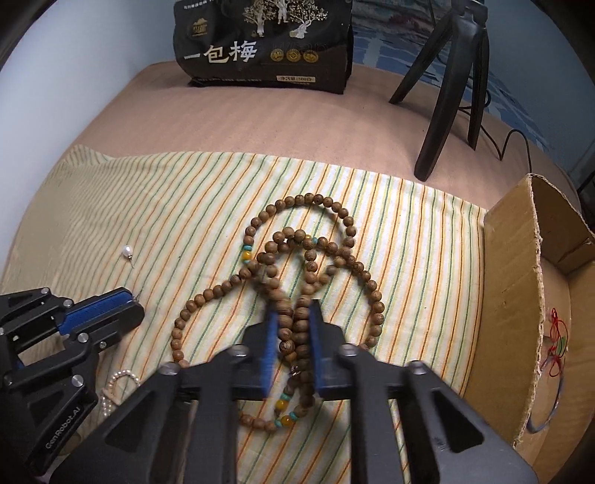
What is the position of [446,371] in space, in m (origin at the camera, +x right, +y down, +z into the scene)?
(0.089, 0.071, 0.096)

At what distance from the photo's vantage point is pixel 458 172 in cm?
16.7

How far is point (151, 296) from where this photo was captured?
124mm

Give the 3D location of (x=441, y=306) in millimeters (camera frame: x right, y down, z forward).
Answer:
(89, 35, 113)

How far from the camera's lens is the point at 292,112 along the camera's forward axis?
0.201m

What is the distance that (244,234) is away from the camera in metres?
0.139

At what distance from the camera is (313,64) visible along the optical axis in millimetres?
192

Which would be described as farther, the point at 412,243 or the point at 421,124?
the point at 421,124

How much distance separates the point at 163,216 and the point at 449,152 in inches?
10.58

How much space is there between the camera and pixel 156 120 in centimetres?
21.7

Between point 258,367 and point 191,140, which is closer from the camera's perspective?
point 258,367

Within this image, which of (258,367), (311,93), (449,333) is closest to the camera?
(258,367)

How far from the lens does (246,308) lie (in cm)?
12.0

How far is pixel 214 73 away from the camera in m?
0.228

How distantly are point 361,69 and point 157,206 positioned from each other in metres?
0.333

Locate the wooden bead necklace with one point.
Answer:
[316,238]

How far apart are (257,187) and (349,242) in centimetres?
7.4
